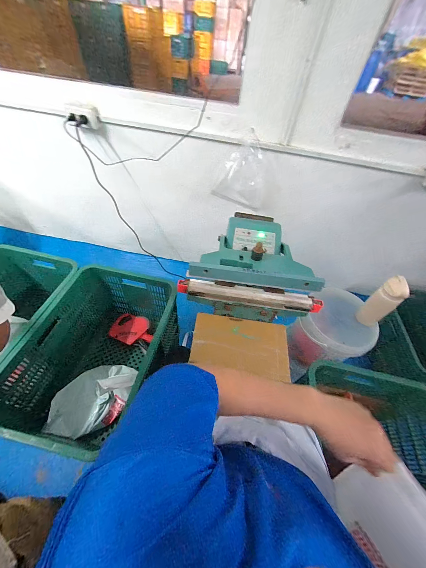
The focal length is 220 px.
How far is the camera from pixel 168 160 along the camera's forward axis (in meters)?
1.07

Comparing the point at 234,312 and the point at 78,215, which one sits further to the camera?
the point at 78,215

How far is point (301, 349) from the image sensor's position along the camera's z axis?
89.3 cm

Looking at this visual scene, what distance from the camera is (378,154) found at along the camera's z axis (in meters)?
1.21

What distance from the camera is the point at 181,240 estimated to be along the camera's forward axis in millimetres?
1432

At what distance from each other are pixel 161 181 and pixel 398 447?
4.667 feet

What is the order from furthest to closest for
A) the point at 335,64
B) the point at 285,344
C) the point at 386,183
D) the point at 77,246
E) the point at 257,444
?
1. the point at 77,246
2. the point at 386,183
3. the point at 335,64
4. the point at 285,344
5. the point at 257,444

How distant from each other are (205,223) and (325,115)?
0.72 metres

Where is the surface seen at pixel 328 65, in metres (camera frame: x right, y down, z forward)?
(0.387, -0.731, 0.736)

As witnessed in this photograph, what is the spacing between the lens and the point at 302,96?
807 mm

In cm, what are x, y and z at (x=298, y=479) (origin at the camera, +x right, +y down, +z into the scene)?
(11.7, 26.8, 30.2)

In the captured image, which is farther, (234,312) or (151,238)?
(151,238)

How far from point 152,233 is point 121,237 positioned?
303 mm

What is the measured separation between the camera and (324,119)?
892mm

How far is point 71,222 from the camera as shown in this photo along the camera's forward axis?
1573mm

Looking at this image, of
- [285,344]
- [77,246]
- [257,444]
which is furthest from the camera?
[77,246]

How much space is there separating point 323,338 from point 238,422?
1.588 feet

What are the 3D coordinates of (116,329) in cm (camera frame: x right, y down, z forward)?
(-40.2, 18.7, 91.2)

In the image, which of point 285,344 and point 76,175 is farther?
point 76,175

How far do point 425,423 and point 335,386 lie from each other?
0.738ft

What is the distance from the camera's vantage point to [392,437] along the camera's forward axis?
681 millimetres

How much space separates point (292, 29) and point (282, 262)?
29.64 inches

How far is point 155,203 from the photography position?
127.7cm
